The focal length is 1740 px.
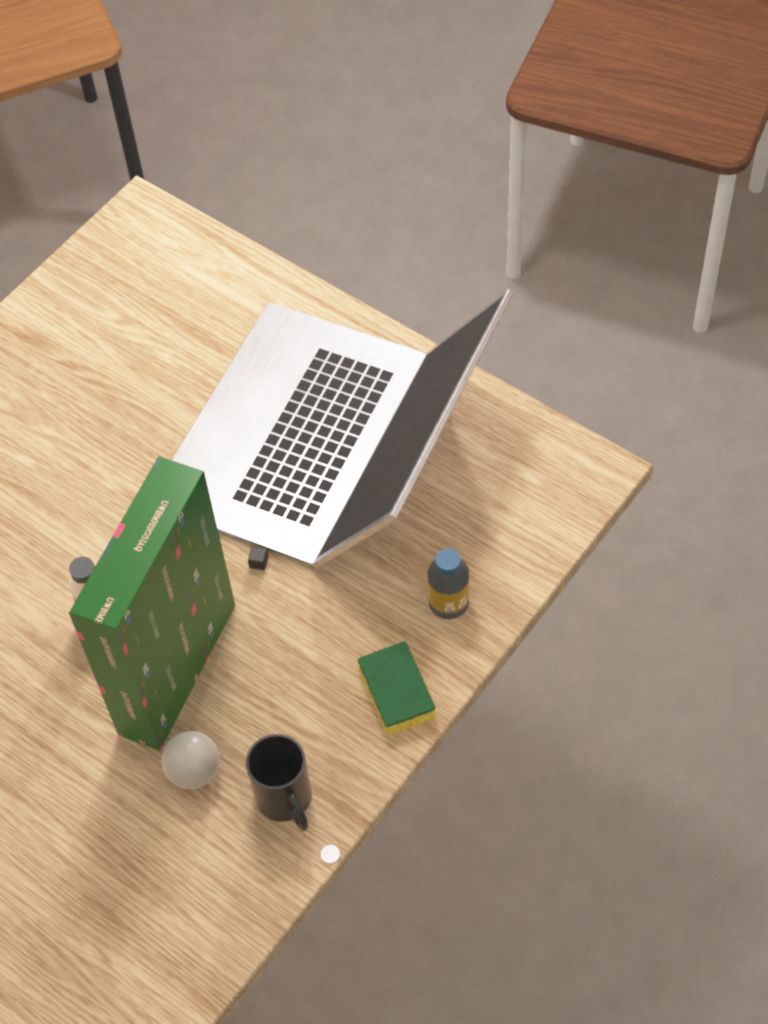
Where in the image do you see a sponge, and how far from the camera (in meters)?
(396, 688), 2.058 meters

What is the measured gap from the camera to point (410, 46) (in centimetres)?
376.7

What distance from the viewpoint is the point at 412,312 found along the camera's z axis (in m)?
3.376

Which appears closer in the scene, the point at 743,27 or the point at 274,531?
the point at 274,531

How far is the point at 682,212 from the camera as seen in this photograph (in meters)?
3.483

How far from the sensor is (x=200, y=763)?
1985 mm

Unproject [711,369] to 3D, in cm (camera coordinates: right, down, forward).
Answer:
(61.7, -26.9, 327.4)

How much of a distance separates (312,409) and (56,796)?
2.008 ft

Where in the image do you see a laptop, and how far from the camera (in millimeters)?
[325,429], 2282 millimeters

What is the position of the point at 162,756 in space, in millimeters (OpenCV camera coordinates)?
(-256, 282, 2006)

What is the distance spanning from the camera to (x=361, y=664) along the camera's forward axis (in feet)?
6.815

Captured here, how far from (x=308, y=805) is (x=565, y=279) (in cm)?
166.3

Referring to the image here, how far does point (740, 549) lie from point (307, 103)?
54.10 inches

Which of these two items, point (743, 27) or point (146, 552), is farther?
point (743, 27)

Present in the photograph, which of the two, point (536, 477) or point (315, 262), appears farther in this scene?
point (315, 262)

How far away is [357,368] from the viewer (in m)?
2.333

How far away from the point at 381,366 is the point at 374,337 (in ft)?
0.165

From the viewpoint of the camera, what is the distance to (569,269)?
341.7cm

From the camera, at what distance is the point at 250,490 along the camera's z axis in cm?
223.7
